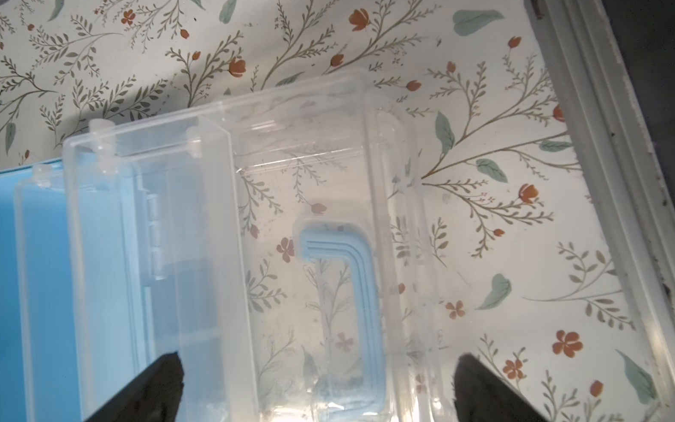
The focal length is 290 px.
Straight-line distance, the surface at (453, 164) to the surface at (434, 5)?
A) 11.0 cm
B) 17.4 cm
A) 11.0 cm
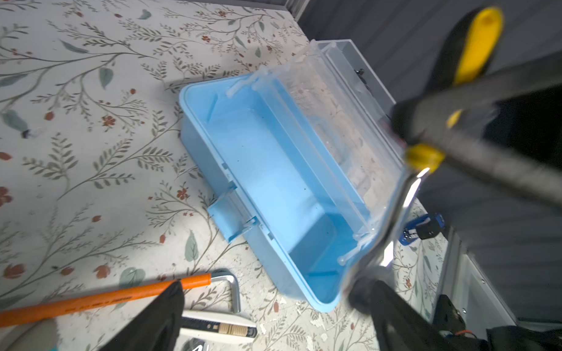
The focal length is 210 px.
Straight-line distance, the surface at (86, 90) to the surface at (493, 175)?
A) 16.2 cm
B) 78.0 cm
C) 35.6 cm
C) 35.6 cm
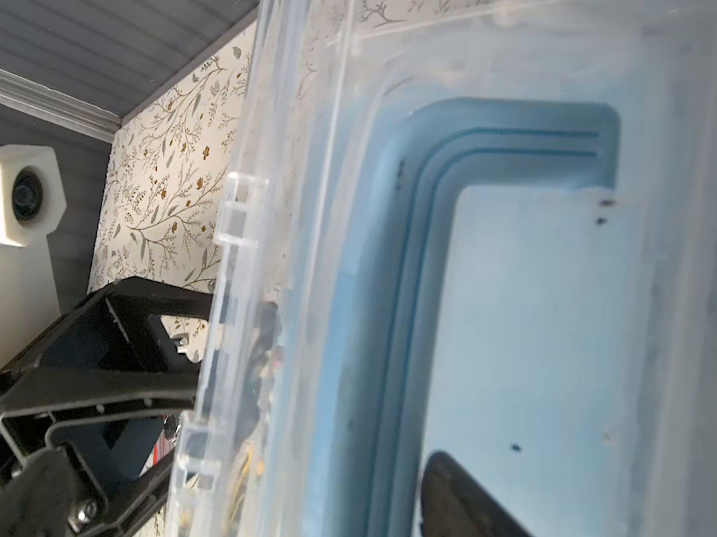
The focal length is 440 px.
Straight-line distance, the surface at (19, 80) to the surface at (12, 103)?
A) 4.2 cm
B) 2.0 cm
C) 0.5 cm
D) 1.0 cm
A) 4.2 cm
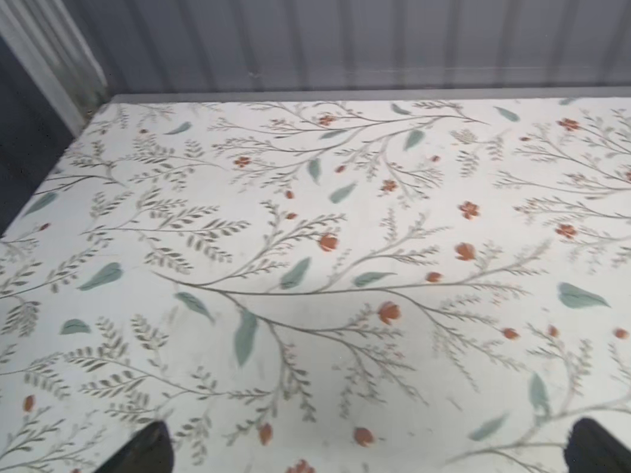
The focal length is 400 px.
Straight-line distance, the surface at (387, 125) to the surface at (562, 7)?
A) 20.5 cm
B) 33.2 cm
A) 20.5 cm
